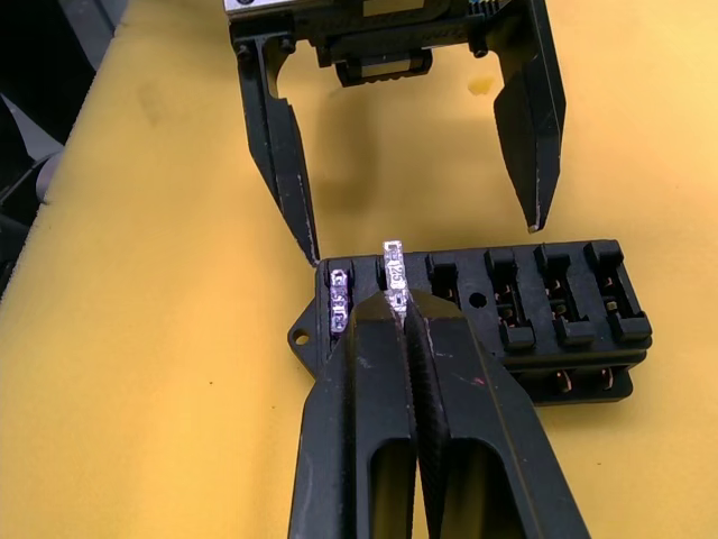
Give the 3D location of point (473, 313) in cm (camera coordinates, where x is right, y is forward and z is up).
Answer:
(3.3, 12.5, -1.3)

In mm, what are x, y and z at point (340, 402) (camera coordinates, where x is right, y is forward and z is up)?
(-3, 65, -20)

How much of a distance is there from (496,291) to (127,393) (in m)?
0.123

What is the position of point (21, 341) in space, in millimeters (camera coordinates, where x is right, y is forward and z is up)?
(-120, 153, -27)

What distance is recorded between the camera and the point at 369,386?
0.064 meters

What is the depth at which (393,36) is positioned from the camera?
0.147 m

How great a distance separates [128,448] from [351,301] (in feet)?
0.278

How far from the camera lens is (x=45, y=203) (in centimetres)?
18.3

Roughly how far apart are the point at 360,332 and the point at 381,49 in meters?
0.118

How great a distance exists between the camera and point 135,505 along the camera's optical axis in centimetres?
12.8

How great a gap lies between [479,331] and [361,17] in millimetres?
104

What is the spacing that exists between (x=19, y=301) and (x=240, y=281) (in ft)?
0.277

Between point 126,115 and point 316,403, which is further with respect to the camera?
point 126,115

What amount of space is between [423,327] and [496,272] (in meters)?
0.061

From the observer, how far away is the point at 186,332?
0.152 metres

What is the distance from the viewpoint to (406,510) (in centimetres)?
6.1

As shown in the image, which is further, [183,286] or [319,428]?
[183,286]

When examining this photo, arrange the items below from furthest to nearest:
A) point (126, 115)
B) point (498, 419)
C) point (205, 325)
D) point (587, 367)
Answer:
1. point (126, 115)
2. point (205, 325)
3. point (587, 367)
4. point (498, 419)

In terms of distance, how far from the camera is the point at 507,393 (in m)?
0.066

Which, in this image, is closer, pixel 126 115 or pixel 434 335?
pixel 434 335

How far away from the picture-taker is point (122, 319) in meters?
0.156

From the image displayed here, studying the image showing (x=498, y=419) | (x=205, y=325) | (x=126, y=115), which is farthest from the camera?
(x=126, y=115)

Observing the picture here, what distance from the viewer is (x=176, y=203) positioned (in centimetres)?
17.8
